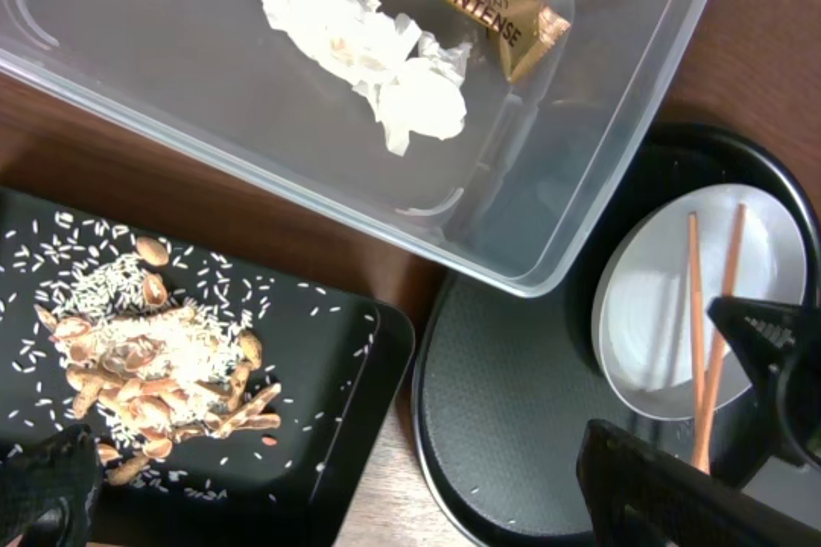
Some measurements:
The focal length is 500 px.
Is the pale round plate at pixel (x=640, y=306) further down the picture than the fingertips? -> no
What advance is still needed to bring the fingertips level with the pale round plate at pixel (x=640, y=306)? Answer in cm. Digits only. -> 26
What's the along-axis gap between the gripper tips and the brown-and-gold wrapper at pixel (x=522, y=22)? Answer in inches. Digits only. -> 10
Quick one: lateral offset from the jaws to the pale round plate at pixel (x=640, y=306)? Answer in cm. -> right 23
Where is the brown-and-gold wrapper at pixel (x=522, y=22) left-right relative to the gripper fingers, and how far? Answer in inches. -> right 4
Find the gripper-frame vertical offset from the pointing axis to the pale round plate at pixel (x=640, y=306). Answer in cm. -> down 12
